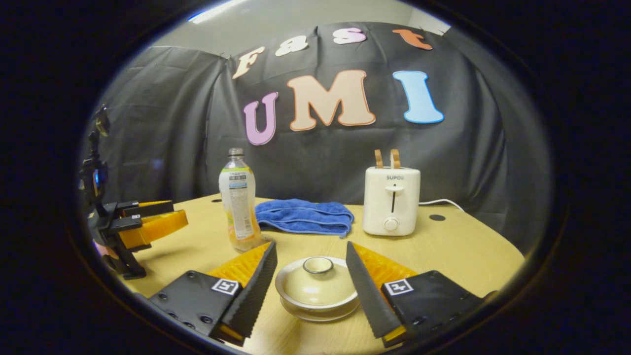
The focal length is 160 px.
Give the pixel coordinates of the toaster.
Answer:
(392, 202)

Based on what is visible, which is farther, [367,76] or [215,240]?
[367,76]

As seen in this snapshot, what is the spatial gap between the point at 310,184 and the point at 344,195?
7.11 inches

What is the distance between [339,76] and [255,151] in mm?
681

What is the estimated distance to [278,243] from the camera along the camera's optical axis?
32.6 centimetres

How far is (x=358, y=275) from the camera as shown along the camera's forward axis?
0.309 ft

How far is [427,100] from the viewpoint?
1.553 feet

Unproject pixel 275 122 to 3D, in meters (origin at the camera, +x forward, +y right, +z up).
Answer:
(0.805, -0.230, 0.373)

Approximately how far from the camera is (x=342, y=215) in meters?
0.454

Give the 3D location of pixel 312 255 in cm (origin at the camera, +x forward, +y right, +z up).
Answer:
(28.1, -0.7, -16.6)

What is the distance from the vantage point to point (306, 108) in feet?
2.355

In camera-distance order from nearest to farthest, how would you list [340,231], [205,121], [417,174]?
[417,174] < [340,231] < [205,121]

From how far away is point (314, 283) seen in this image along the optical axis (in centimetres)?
12.4

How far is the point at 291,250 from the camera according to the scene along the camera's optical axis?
11.75 inches

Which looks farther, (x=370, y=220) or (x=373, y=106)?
(x=373, y=106)

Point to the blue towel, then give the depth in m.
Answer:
[305,217], 0.415 m

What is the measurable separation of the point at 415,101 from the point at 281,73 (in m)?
0.782

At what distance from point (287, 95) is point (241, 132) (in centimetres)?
41.0

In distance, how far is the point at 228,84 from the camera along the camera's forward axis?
91.6 centimetres
